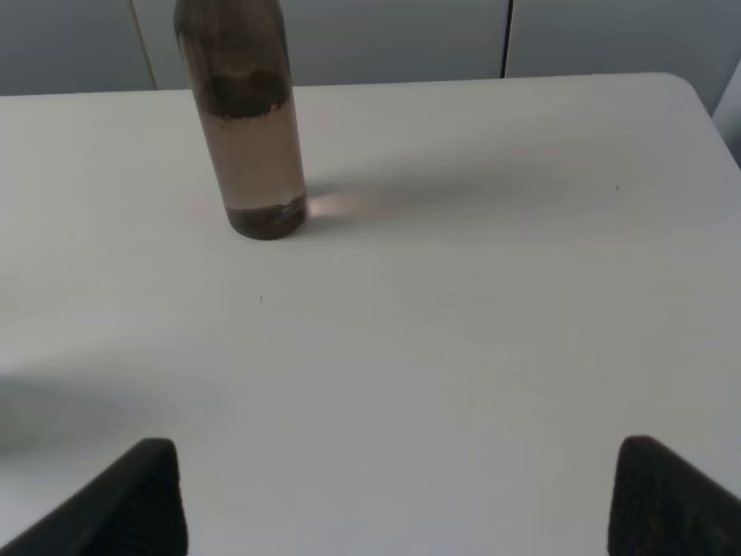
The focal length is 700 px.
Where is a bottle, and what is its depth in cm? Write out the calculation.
Position in the image: (247, 140)
Opposite edges: (202, 123), (295, 110)
Apparent span = √((295 - 202)² + (123 - 110)²) = 94 px
Physical span ≈ 6.6 cm
Depth = focal length × physical span / apparent span = 700 × 6.6 / 94 = 49.1 cm
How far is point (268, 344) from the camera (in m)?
0.474
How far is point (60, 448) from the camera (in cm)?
41.8
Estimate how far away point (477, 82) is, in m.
0.744
